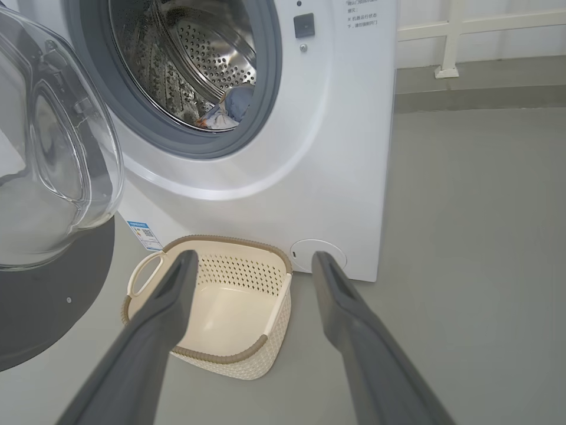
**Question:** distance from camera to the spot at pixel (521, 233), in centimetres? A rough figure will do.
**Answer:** Maybe 58cm.

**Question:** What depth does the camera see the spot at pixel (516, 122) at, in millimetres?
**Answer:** It's roughly 835mm from the lens.

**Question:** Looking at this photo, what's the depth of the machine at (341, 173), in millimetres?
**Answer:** I'd say 401mm.

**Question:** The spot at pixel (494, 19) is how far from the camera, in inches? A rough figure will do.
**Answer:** The depth is 33in.

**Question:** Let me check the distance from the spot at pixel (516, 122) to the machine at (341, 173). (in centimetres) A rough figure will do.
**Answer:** It's about 72cm.

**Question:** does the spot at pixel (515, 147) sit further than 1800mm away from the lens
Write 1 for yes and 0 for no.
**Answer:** 0

